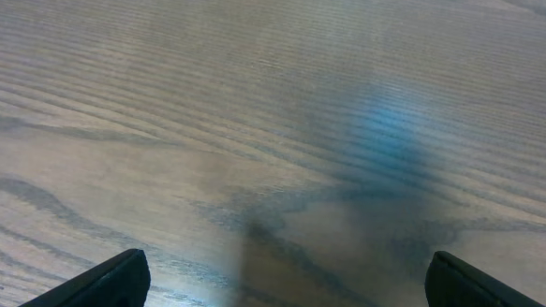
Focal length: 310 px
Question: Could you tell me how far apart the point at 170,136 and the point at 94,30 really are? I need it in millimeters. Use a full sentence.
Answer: Between the point at 170,136 and the point at 94,30, the distance is 124 millimetres.

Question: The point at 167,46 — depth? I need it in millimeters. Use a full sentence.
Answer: The point at 167,46 lies at roughly 242 millimetres from the camera.

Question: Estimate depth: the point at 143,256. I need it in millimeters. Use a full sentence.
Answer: In this image, the depth of the point at 143,256 is roughly 96 millimetres.

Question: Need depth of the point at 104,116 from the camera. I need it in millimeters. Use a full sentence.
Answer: From the lens, the point at 104,116 is about 219 millimetres away.

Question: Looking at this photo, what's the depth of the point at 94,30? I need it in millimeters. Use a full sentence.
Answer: By my estimate, the point at 94,30 is 252 millimetres from the camera.

